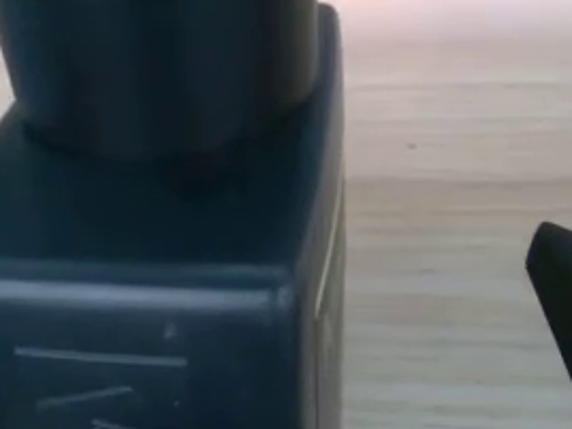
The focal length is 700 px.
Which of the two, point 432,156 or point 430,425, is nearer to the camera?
point 430,425

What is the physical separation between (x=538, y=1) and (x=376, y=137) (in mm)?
136

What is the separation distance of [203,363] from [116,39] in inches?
1.10

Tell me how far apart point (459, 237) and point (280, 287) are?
167 millimetres

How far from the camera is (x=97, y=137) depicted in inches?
2.52

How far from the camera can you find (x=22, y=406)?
6.1 cm

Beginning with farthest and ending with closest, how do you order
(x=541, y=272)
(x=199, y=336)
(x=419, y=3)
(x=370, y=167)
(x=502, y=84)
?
(x=419, y=3), (x=502, y=84), (x=370, y=167), (x=541, y=272), (x=199, y=336)

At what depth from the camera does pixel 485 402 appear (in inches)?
6.43

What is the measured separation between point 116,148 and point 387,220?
0.161 meters

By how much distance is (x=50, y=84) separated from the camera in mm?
63

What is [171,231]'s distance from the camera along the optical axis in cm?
5.6

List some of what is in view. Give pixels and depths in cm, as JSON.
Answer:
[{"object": "dark bottle", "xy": [152, 361], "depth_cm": 5.6}]

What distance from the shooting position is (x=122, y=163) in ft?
0.211

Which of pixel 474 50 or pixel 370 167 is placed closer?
pixel 370 167

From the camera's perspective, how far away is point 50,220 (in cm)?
5.8

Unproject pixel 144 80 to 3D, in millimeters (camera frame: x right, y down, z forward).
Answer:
(-12, -12, 61)

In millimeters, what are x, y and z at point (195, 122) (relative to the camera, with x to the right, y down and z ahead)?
(-8, -8, 64)

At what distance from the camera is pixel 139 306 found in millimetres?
53
